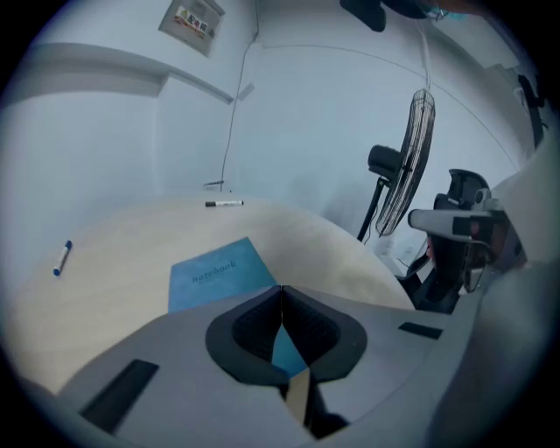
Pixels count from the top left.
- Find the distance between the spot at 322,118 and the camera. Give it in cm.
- Approximately 95.8 cm.
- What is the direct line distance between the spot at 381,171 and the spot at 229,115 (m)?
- 1.320 m
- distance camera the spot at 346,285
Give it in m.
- It's 0.220 m away.
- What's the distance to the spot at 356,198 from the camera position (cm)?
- I'd estimate 115.4 cm.
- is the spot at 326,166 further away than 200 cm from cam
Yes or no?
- No.
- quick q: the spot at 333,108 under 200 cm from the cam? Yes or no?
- Yes.
